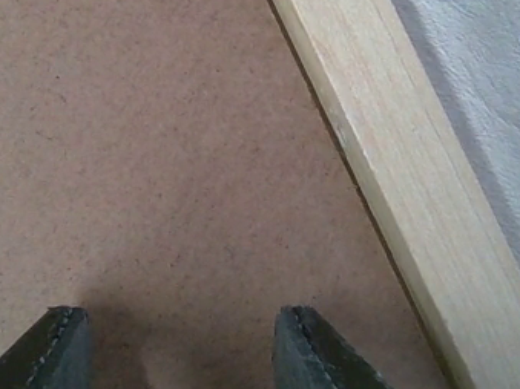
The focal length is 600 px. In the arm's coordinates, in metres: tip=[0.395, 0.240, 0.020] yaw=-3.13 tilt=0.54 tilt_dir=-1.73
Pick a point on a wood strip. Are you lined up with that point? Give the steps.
Wood strip: at (482, 319)
Going straight down, the gripper lands at: (175, 323)
Error right in the picture ≈ 0.052 m
Error up in the picture ≈ 0.002 m
Picture right, in the arm's axes = (cos(yaw), sin(yaw)) = (cos(-3.13), sin(-3.13)) = (-1.000, -0.012)
Picture up, in the arm's axes = (-sin(yaw), cos(yaw)) = (0.012, -1.000)
Move = error right × picture right + error up × picture up = 0.052 × (-1.000, -0.012) + 0.002 × (0.012, -1.000) = (-0.052, -0.003) m
New position = tip + move = (0.395, 0.240) + (-0.052, -0.003) = (0.343, 0.237) m
Length of the move = √((-0.052)² + (-0.003)²) = 0.052 m
Lined up (within 0.02 m)? 0.052 ≥ 0.02, so no
